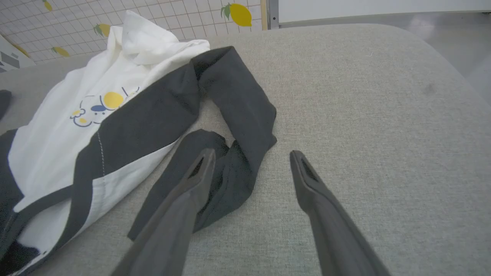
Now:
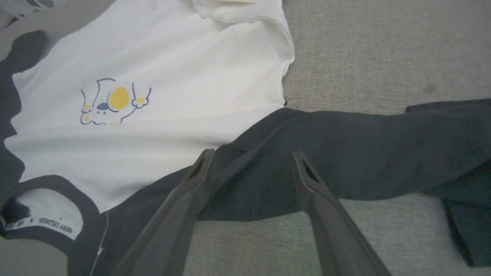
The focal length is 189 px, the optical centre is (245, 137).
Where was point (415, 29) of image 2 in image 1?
[303, 84]
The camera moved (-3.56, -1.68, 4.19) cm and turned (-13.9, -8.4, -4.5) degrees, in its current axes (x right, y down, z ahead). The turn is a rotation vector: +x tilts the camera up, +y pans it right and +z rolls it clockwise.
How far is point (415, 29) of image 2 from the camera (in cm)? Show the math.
In image 1: (303, 84)
Lens distortion: too large to triangulate
Depth by eye ≈ 15.3 cm
